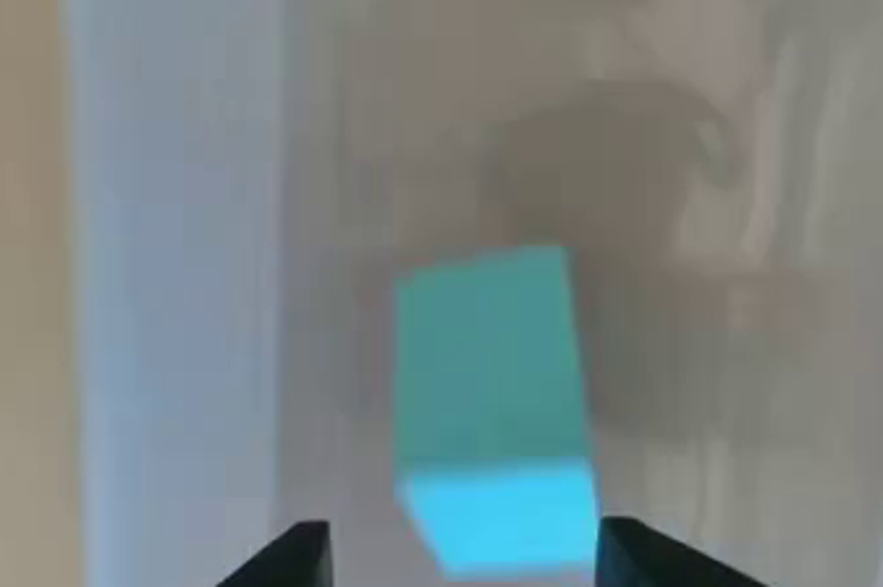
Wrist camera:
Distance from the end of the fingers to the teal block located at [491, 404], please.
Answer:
1.1 in.
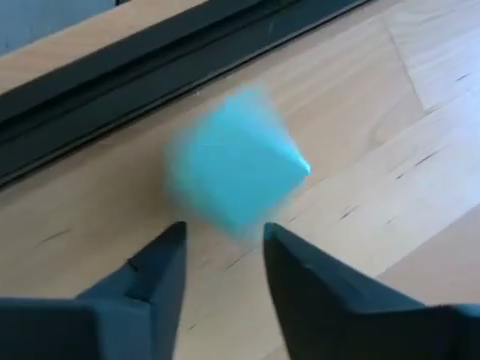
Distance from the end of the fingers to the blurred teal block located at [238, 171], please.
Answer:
1.0 in.
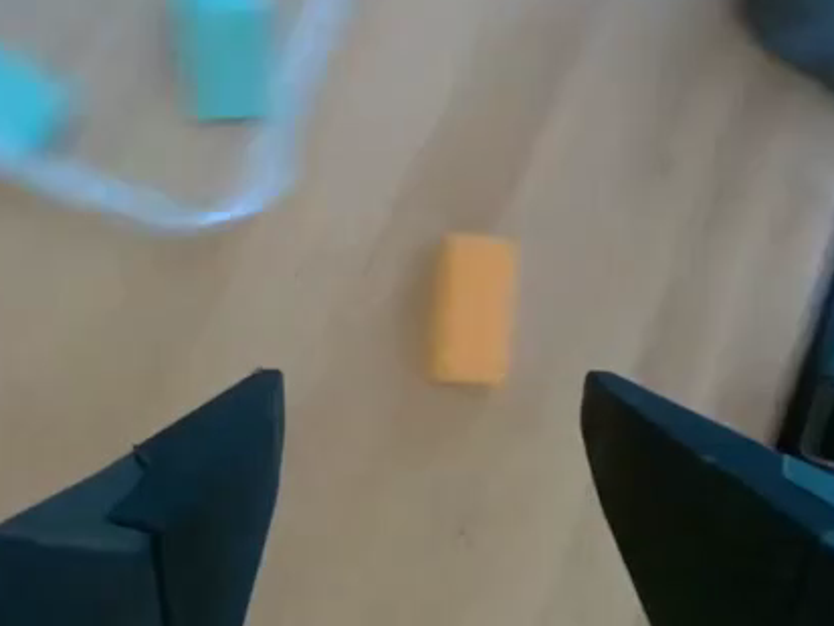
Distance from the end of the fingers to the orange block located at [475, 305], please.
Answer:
6.8 in.
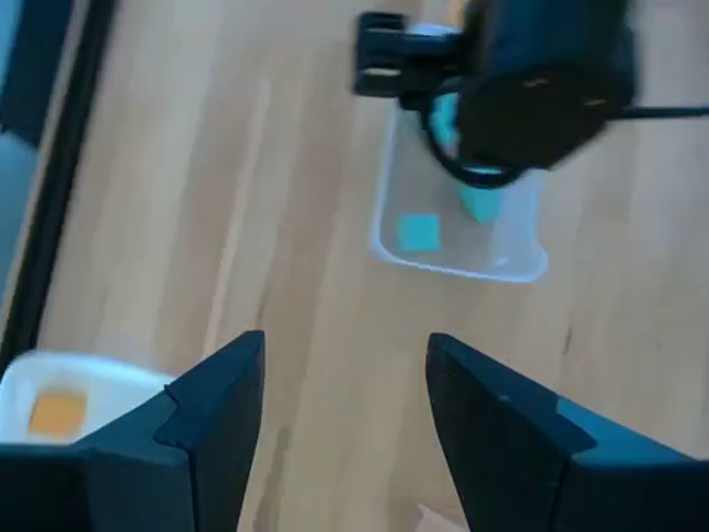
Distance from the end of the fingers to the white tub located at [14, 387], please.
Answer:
13.1 in.
